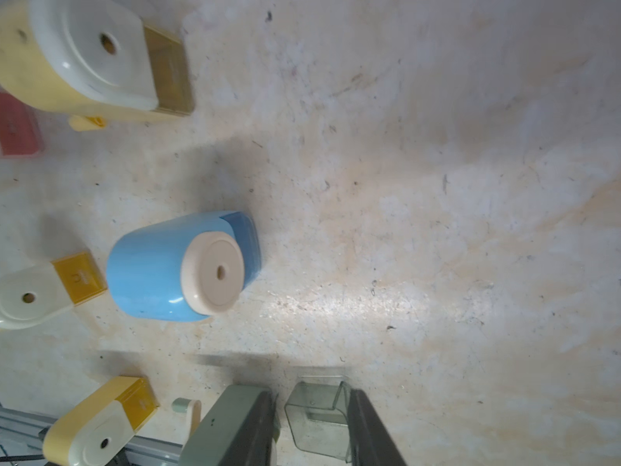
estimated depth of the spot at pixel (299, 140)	18.3 centimeters.
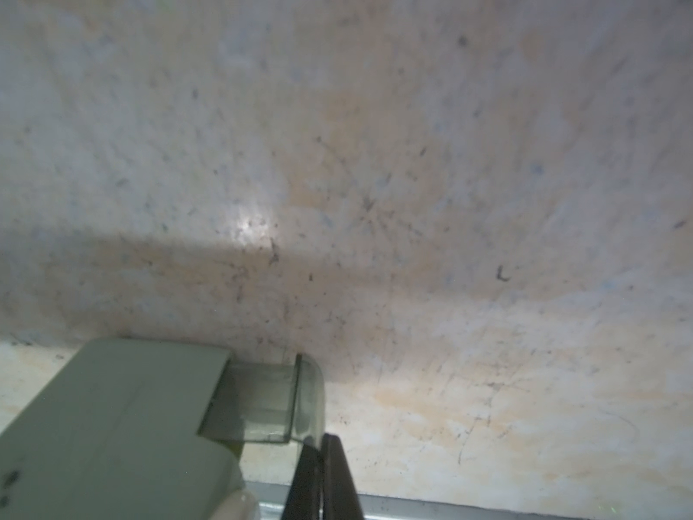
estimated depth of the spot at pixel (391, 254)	7.7 centimeters.
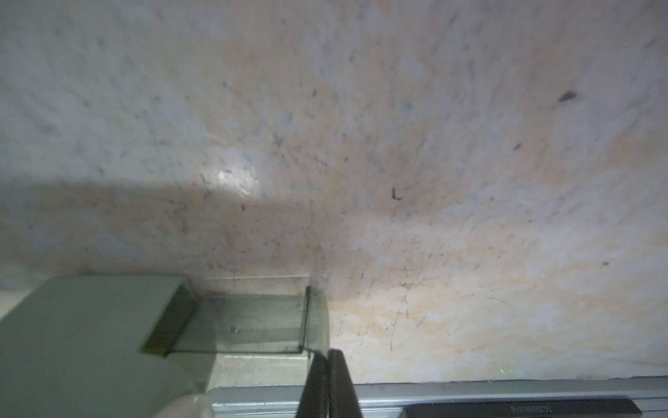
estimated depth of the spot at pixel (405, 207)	8.0 centimeters.
